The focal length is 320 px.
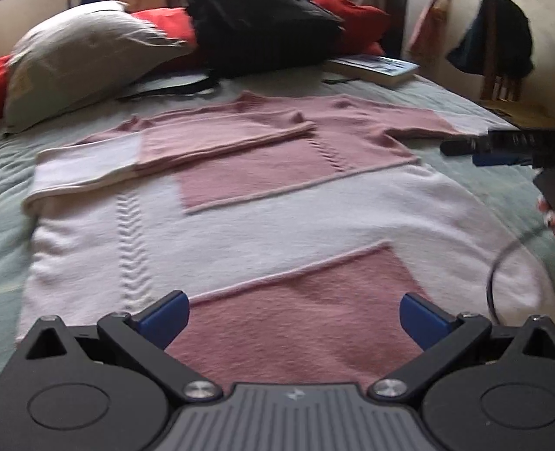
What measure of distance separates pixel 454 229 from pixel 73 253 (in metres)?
0.345

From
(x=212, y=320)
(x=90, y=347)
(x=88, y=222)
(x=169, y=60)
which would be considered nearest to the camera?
(x=90, y=347)

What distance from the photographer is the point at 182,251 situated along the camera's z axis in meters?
0.245

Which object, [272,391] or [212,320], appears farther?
[212,320]

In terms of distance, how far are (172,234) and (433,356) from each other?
0.757 feet

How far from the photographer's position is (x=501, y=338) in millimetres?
72

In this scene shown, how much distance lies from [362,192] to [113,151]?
0.995 feet

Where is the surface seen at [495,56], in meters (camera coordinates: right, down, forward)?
(0.892, -0.702, 0.979)

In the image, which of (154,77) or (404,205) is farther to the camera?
(154,77)

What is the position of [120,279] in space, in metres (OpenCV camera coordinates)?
(-0.117, 0.040, 0.219)

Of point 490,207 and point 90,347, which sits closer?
point 90,347

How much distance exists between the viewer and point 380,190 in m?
0.319

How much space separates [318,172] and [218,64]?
467 millimetres

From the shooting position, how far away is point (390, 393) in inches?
2.34

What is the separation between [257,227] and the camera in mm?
270

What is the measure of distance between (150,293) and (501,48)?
4.824 ft

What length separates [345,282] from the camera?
229 mm

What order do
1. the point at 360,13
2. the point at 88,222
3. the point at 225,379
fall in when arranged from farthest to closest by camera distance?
the point at 360,13
the point at 88,222
the point at 225,379

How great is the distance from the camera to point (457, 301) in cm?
21.8

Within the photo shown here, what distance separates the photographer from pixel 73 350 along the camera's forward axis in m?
0.069

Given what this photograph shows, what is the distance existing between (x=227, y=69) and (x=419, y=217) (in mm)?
554

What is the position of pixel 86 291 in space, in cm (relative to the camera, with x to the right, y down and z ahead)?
(-14.3, 4.9, 20.8)

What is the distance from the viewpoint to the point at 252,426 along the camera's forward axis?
51 millimetres
